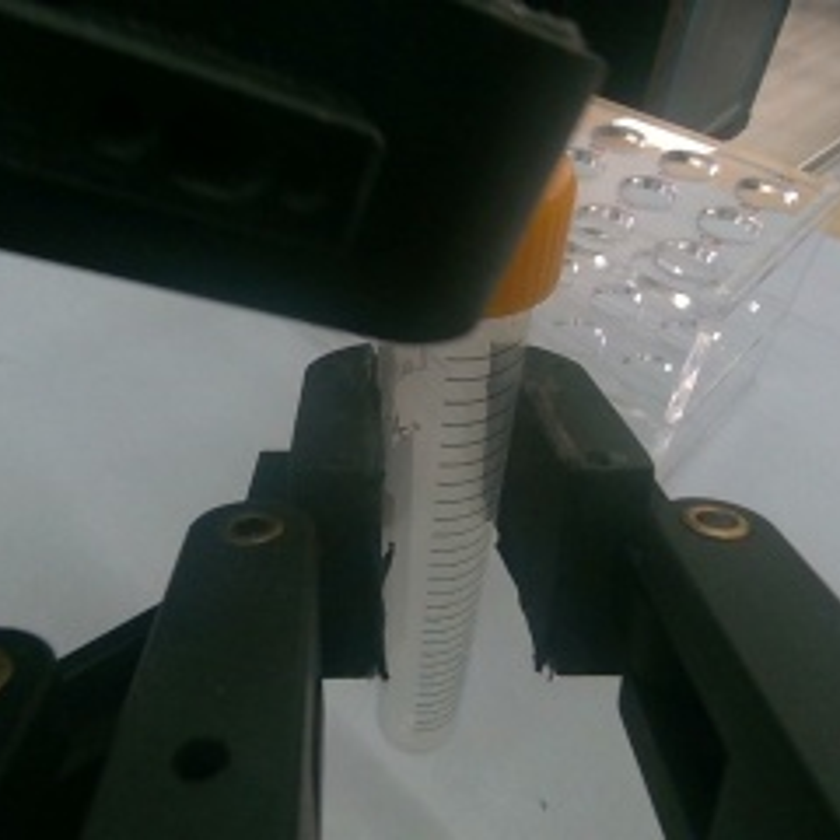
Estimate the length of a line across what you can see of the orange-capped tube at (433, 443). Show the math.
Physical size ~ 1.5 cm
Endpoints: (386, 432), (505, 460)
Size in the image = sqrt((505 - 386)**2 + (460 - 432)**2) = 122 px
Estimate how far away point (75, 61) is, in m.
0.041
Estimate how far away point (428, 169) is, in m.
0.051
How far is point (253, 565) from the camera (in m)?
0.068
